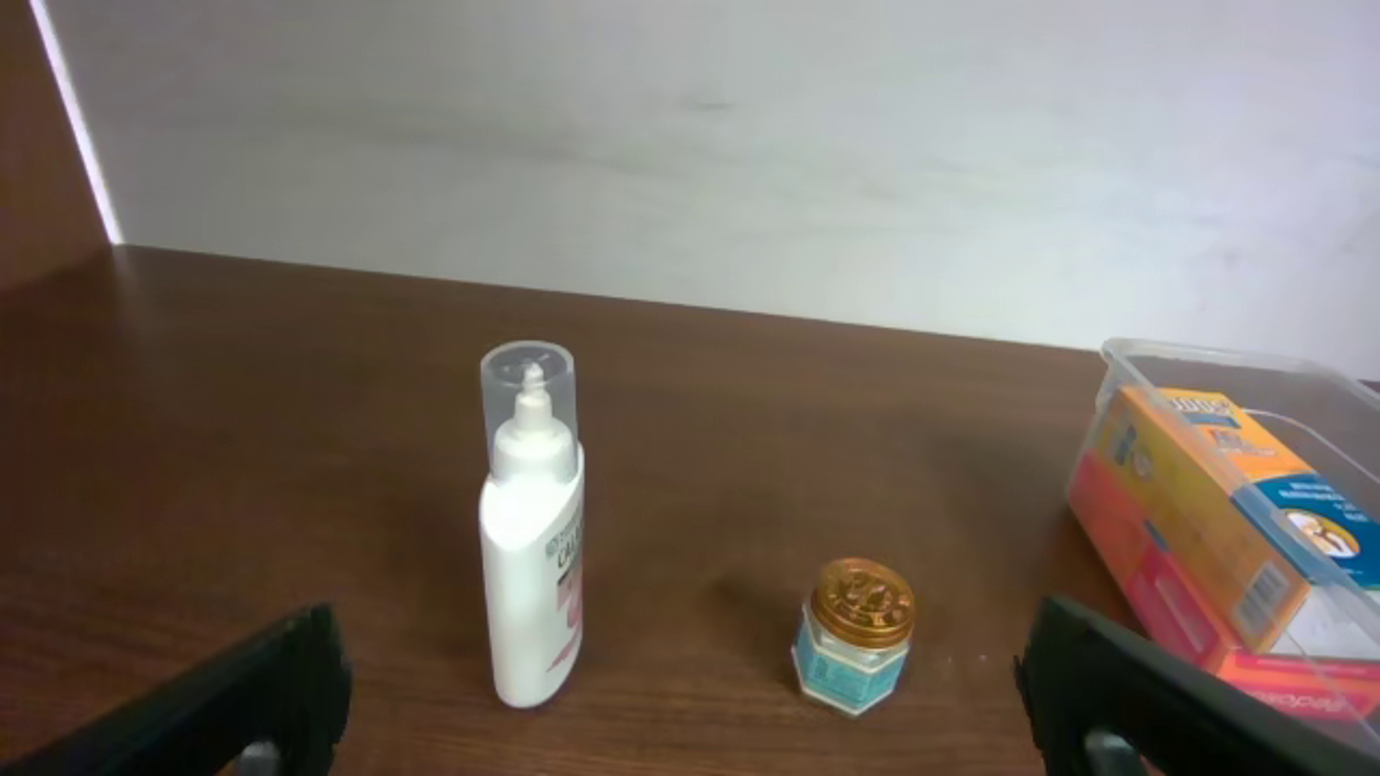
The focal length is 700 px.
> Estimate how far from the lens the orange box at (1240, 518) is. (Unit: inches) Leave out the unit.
11.3
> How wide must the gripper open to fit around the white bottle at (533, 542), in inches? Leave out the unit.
1.4
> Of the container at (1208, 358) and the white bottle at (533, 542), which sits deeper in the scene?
container
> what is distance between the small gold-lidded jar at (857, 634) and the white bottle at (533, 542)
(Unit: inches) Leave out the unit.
4.9
